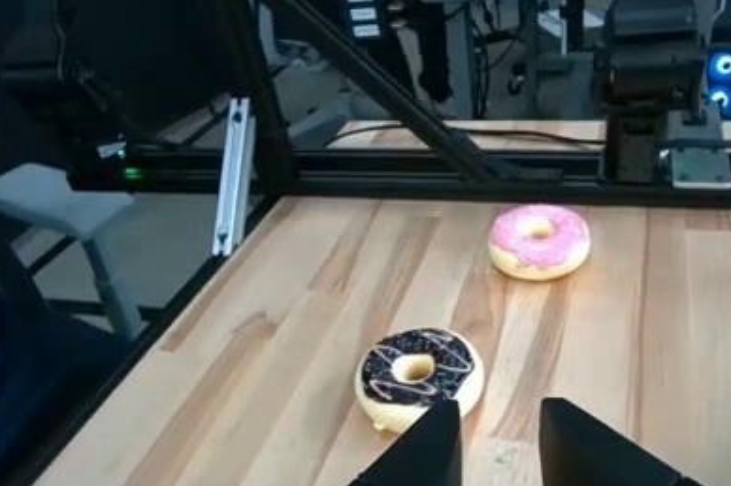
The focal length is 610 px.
Would the pink donut make it through a 6 centimeters-wide passage?
(A) Yes (B) No
(B)
Estimate how far from the lens the pink donut is.
(A) 233 centimeters (B) 51 centimeters (C) 24 centimeters (D) 109 centimeters
(B)
